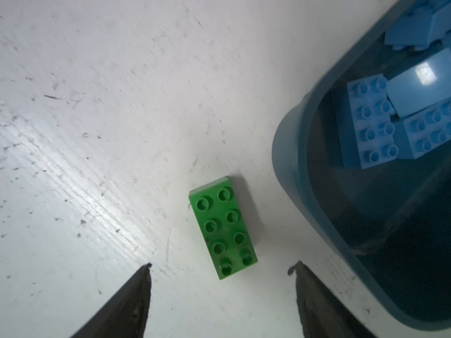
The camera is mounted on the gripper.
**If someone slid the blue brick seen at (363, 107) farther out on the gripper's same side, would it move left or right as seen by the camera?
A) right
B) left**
A)

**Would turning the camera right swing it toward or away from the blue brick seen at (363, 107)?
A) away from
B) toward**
B)

